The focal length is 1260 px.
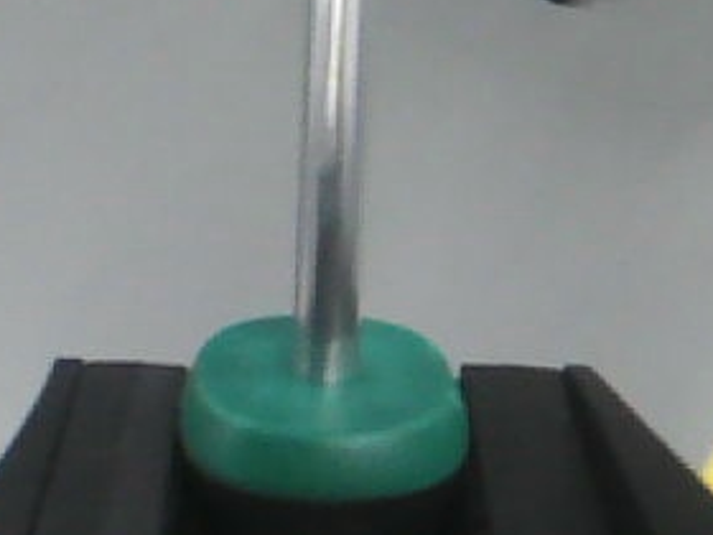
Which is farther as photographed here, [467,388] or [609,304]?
[609,304]

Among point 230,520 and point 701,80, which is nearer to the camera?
point 230,520

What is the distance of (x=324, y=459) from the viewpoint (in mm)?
103

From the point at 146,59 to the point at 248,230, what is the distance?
1.020ft

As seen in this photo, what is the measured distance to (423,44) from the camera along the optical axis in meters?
1.60

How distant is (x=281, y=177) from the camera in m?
1.50

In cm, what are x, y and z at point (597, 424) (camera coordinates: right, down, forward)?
(2.0, 1.3, 10.7)

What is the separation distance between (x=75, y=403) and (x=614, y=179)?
1.40 m

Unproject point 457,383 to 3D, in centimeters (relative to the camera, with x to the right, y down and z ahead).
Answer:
(0.9, 1.0, 11.4)

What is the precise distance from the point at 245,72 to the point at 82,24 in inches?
9.71

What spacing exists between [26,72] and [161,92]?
0.614 feet

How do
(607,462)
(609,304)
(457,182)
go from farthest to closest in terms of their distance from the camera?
(457,182) → (609,304) → (607,462)

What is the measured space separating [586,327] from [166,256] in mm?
477

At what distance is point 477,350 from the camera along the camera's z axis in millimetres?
1361

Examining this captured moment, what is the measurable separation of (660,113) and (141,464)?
4.863 feet

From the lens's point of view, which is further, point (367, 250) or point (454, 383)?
point (367, 250)

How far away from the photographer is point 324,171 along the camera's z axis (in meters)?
0.11

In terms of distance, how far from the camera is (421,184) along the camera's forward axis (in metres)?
1.48

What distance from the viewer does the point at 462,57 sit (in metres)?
1.58

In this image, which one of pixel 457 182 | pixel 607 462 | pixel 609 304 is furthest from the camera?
pixel 457 182

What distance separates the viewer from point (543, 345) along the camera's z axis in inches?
53.61

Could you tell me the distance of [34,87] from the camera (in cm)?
160.7

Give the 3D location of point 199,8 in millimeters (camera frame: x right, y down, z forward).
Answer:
(-209, -346, 1663)
